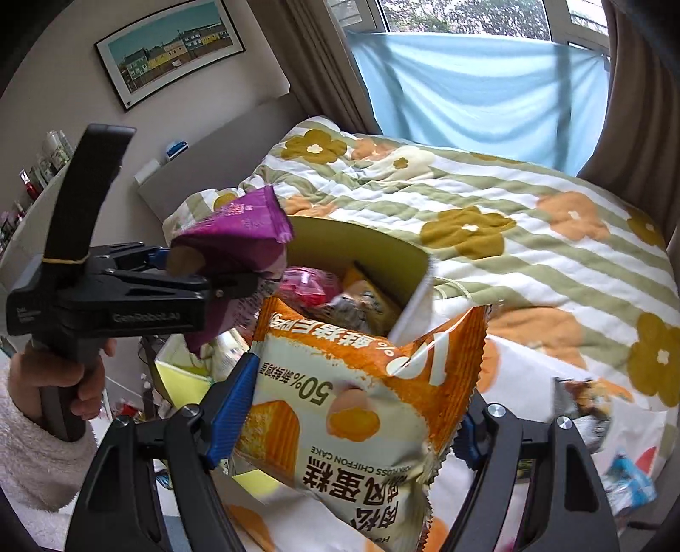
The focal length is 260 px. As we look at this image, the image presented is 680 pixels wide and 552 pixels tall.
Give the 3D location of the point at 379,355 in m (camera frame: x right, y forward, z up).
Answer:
(0.014, 0.087, -0.022)

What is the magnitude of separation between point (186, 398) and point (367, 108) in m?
1.387

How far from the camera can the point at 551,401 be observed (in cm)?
20.5

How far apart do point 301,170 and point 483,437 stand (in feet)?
3.441

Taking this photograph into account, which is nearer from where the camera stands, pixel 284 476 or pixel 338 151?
pixel 284 476

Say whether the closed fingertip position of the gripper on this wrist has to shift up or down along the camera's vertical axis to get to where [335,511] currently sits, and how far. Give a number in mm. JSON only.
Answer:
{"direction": "down", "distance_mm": 42}

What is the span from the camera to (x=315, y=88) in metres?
1.045

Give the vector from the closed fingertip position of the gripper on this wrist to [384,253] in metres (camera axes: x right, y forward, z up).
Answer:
(0.051, 0.169, 0.078)

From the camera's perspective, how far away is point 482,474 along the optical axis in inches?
1.91

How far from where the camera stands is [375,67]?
3.126 feet

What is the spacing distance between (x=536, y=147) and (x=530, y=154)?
0.049 meters

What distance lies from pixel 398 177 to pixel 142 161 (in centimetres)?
105.6

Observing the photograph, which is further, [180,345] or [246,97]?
[246,97]

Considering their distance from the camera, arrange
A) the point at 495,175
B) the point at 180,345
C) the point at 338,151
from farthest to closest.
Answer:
1. the point at 338,151
2. the point at 495,175
3. the point at 180,345

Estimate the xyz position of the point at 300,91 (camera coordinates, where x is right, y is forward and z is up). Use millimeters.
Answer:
(-210, 1090, 1059)

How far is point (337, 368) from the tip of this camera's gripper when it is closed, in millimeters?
44

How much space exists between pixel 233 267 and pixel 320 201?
0.805m

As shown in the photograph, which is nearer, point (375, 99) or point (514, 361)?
point (514, 361)

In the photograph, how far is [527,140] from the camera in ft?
2.638

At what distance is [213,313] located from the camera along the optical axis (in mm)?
159

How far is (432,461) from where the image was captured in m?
0.068

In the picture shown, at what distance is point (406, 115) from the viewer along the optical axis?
1.103 meters

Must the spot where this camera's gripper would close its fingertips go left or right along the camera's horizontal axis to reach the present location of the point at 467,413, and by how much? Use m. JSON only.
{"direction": "right", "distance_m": 0.042}

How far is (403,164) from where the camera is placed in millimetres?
867

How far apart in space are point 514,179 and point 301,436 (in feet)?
3.103

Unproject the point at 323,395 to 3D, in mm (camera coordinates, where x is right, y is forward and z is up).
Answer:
(-6, 84, -36)

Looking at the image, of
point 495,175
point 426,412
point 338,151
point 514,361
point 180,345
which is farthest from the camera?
point 338,151
